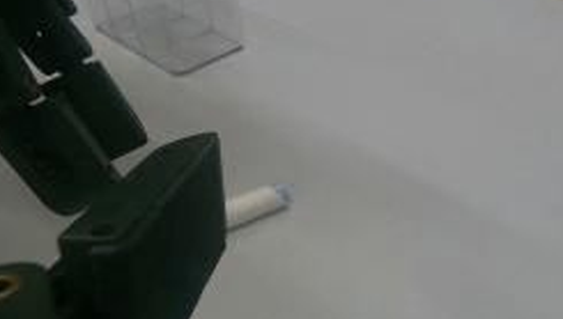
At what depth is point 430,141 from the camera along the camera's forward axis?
27.0cm

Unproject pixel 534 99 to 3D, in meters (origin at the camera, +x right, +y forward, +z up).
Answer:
(0.158, 0.291, 0.037)

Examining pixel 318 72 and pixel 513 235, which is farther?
pixel 318 72

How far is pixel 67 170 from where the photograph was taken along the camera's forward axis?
0.181 metres

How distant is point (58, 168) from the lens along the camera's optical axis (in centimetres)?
18.0

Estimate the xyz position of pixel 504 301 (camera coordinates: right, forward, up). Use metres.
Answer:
(0.087, 0.189, -0.056)

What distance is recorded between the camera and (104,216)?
7.1 centimetres

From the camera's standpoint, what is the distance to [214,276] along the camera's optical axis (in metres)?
0.216

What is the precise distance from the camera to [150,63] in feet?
1.215

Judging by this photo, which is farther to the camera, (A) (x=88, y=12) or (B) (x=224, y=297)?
(A) (x=88, y=12)

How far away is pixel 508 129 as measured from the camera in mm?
271

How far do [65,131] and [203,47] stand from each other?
0.639ft

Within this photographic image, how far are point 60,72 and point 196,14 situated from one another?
0.141 meters

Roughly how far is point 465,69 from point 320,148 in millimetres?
127

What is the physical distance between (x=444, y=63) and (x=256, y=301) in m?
0.218

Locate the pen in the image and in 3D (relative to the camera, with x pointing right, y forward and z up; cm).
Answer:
(256, 205), at (-1.0, 23.6, -2.1)

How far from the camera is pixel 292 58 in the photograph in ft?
1.171

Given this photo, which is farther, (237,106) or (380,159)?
(237,106)
